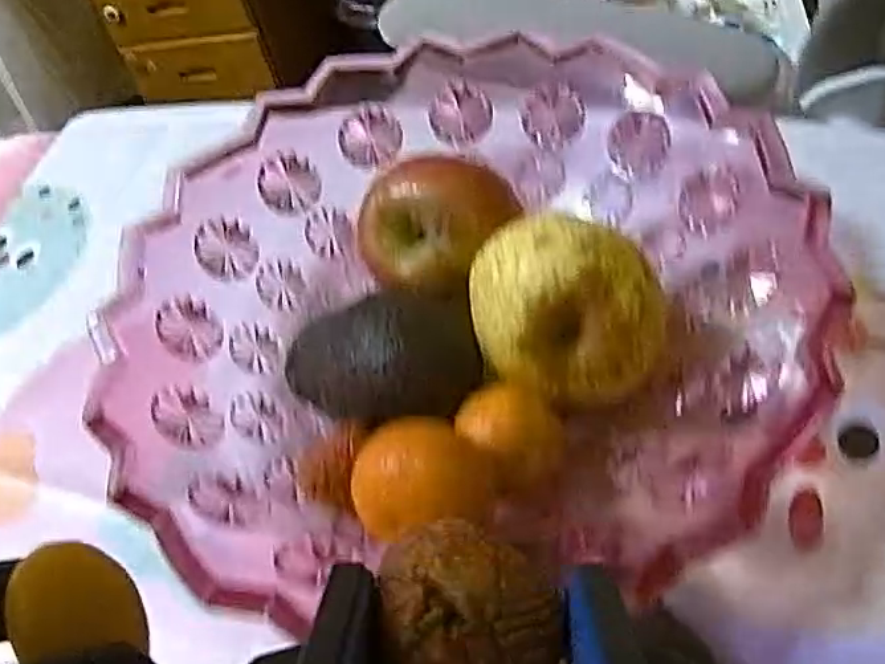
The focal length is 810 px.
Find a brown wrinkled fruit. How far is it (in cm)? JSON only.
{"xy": [468, 619], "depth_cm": 10.9}
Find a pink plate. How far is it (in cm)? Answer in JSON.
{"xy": [631, 146], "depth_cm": 33.8}
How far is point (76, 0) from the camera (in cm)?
132.5
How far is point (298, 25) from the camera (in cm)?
140.5
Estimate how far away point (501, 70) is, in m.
0.354
